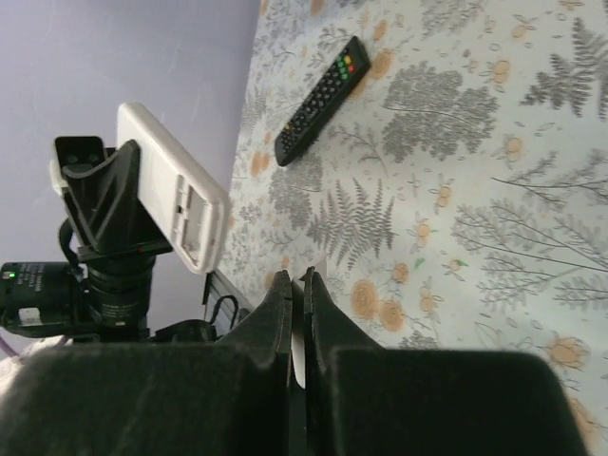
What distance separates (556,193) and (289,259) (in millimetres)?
340

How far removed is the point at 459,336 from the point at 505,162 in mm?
128

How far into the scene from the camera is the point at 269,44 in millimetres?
649

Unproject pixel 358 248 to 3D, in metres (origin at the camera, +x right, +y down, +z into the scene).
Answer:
(0.055, 0.017, 0.383)

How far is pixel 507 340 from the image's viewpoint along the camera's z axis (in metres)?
0.241

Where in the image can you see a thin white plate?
(298, 359)

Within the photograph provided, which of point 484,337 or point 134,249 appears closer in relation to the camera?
point 484,337

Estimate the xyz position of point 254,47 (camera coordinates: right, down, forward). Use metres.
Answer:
(-0.097, -0.355, 0.716)

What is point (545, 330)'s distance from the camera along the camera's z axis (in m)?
0.222

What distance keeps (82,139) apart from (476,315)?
0.365 metres

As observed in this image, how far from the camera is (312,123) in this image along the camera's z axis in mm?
449

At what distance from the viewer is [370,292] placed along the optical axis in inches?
14.26

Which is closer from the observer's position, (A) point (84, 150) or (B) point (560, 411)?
(B) point (560, 411)

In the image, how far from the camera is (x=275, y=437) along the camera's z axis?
2.23 inches

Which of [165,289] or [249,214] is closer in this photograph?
[249,214]

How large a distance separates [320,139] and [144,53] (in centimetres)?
41.7

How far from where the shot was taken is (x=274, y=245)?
0.556 metres

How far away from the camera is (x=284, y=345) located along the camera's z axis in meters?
0.078

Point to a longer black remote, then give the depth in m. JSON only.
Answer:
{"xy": [323, 97], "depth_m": 0.435}
